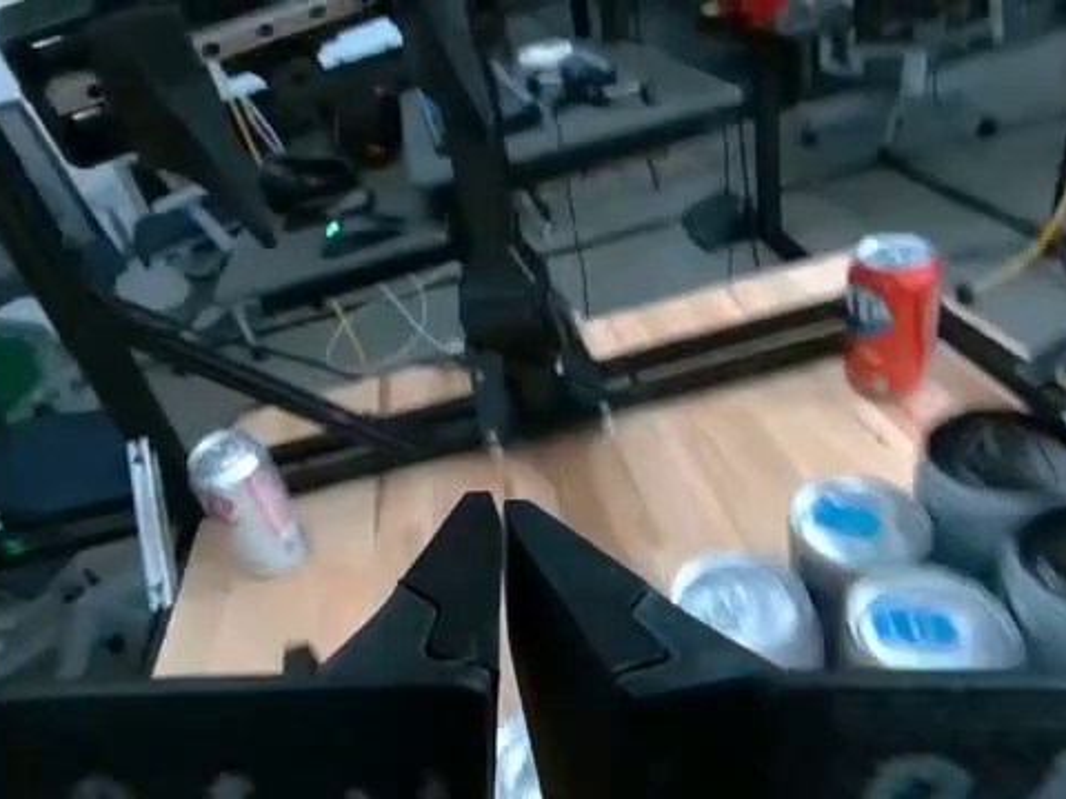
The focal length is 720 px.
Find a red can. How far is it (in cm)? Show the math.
Position in the image: (893, 274)
Opposite edges: (894, 234), (894, 393)
Size in the image = 393 - 234 = 159 px
Physical size ≈ 13.1 cm
Depth = focal length × physical size / size in the image = 720 × 13.1 / 159 = 59.3 cm
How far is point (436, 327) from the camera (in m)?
2.64
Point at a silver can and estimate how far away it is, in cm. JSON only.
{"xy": [731, 589], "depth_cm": 30.2}
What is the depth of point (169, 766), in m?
0.04
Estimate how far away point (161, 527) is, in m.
0.66
